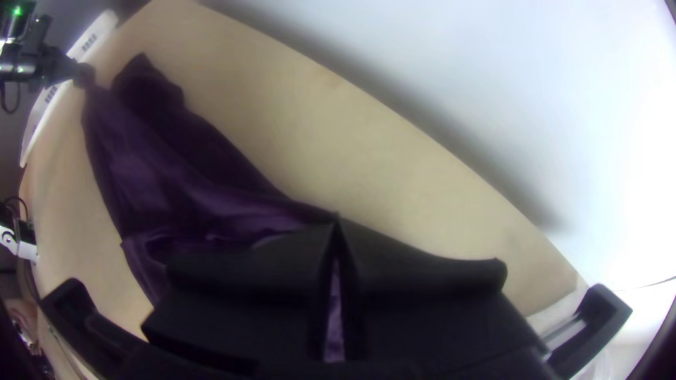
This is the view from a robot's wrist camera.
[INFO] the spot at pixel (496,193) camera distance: 241 millimetres
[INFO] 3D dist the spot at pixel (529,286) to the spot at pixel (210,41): 562 millimetres
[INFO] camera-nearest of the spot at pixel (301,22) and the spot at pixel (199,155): the spot at pixel (199,155)
